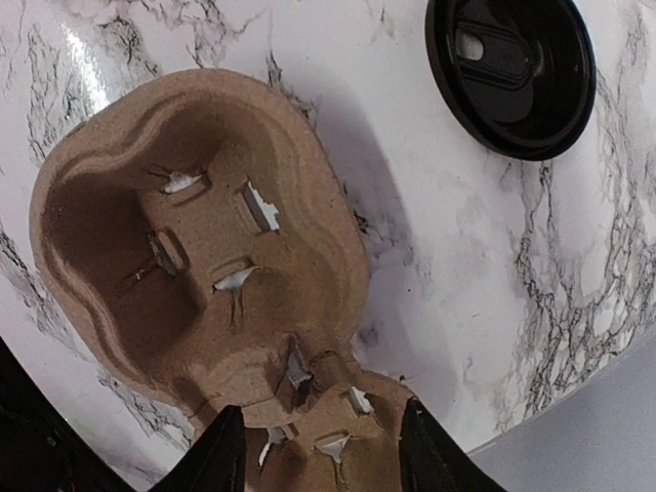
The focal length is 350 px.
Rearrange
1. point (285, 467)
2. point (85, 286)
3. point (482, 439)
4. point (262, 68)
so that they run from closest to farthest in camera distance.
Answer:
point (85, 286)
point (262, 68)
point (285, 467)
point (482, 439)

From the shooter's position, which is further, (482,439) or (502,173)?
(482,439)

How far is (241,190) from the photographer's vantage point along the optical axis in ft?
0.451

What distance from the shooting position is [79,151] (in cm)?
8.7

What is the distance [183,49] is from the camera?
12.1 cm

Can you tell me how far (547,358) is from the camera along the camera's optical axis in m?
0.180

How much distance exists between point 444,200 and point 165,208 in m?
0.118

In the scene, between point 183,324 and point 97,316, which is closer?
point 97,316

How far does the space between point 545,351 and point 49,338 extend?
288 mm

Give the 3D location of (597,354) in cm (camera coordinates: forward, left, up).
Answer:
(18.6, -19.4, -7.7)

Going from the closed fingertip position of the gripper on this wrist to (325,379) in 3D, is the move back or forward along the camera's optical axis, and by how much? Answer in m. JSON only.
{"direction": "forward", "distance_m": 0.028}

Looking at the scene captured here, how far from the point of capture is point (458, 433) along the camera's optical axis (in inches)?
7.46

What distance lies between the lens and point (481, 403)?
0.603ft

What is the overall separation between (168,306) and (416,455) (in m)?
0.109

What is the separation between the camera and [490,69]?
124 mm

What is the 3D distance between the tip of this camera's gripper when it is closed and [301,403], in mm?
30

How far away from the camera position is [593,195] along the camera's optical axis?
6.00 inches

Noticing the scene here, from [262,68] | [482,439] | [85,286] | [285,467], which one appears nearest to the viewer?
[85,286]

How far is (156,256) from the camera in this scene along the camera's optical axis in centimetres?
13.9

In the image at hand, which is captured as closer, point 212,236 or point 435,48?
point 435,48

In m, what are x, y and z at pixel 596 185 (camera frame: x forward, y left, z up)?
(0.151, -0.151, 0.032)

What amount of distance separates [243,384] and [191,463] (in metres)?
0.051

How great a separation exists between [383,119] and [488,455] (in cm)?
25.0

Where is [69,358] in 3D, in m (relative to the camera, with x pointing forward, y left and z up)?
(0.155, 0.139, -0.064)

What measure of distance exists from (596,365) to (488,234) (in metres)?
0.155

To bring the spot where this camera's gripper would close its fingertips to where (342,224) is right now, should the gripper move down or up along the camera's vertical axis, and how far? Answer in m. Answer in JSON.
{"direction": "up", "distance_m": 0.057}

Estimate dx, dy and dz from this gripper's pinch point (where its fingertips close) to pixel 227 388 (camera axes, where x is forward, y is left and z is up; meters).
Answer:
(0.022, 0.034, 0.000)
